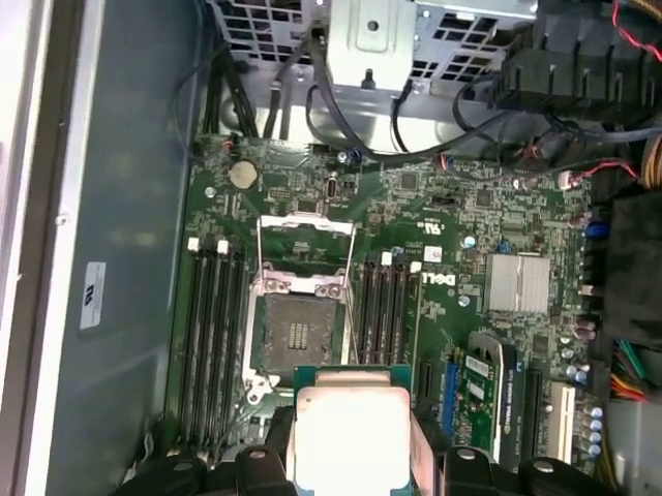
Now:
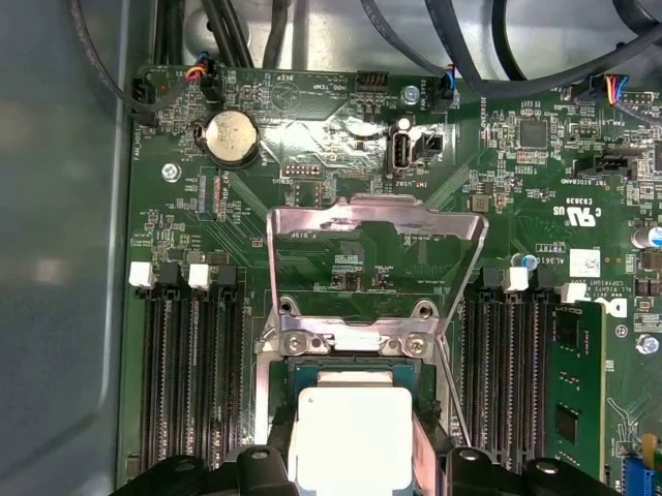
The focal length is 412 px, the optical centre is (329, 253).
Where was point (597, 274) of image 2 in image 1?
[439, 260]
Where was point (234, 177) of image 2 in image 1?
[243, 196]
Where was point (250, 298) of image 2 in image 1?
[248, 261]
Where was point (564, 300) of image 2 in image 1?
[410, 271]
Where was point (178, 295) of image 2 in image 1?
[211, 256]
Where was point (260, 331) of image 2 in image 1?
[252, 279]
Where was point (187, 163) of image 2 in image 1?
[219, 187]
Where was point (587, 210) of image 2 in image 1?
[436, 225]
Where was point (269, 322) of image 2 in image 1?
[257, 274]
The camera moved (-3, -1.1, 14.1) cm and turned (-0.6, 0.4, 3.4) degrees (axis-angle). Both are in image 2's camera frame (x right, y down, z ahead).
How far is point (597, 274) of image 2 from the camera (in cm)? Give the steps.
Match in image 1: (439, 260)
Lens distortion: small
With the camera's turn undone = (439, 260) rotated by (0.6, -0.4, -3.4) degrees = (436, 249)
Disparity in x = 436 − 597 = -161 px
Pixels from centre = 436 − 329 = 107 px
Depth = (focal length × move right − pixels from centre × move ahead) ÷ disparity = (412 × (-3) − 107 × 14.1) ÷ (-161) = (-1236 − 1508.7) ÷ (-161) = -2744.7 ÷ (-161) = 17.0 cm
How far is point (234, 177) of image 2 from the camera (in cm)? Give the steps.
Match in image 1: (243, 196)
Lens distortion: small
With the camera's turn undone = (243, 196) rotated by (0.6, -0.4, -3.4) degrees = (237, 197)
Disparity in y = 197 − 177 = 20 px
Pixels from centre = 197 − 253 = -56 px
Depth = (focal length × move down − pixels from centre × move ahead) ÷ disparity = (412 × (-1.1) − (-56) × 14.1) ÷ 20 = (-453.2 − (-789.6)) ÷ 20 = 336.4 ÷ 20 = 16.8 cm
